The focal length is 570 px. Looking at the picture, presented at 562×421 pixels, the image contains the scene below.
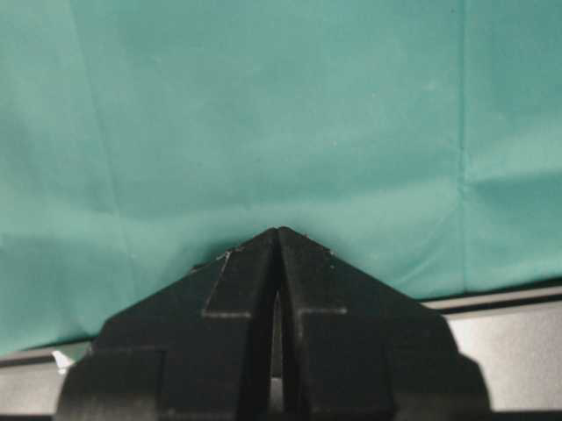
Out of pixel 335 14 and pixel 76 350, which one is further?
pixel 76 350

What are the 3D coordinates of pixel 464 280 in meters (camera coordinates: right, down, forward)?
(0.141, 0.046, 0.430)

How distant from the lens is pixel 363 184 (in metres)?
0.40

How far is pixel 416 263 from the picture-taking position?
42.4 centimetres

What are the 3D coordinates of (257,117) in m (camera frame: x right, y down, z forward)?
(-0.013, -0.067, 0.379)

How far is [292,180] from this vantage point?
396 mm

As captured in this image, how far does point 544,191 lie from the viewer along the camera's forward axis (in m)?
0.41

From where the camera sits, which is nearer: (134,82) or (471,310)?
(134,82)

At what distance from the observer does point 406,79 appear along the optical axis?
1.229 feet

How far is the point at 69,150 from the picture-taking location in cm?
38.0

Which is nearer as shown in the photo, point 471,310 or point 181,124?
point 181,124

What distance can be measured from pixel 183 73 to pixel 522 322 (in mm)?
320

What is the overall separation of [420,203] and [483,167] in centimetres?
5.0

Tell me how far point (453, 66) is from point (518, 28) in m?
0.05

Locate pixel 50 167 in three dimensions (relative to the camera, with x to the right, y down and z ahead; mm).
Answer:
(-152, -35, 383)

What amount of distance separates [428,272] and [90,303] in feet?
0.82

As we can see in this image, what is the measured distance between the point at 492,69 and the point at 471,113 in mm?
31

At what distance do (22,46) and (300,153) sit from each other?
0.619 ft

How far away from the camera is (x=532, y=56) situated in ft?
1.23

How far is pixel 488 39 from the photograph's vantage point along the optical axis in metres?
0.37

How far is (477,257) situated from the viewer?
425mm
